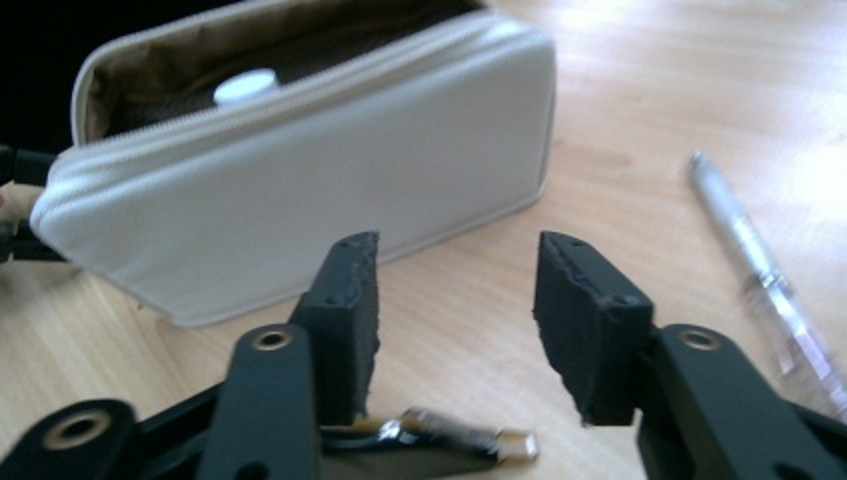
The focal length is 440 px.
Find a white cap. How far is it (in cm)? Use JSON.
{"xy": [248, 85], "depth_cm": 16.8}
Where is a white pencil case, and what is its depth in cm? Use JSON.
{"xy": [204, 195], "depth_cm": 15.3}
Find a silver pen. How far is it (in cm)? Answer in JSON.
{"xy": [814, 379], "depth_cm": 15.4}
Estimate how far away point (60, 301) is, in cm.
25.3
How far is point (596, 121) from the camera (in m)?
0.277
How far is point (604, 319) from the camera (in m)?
0.070
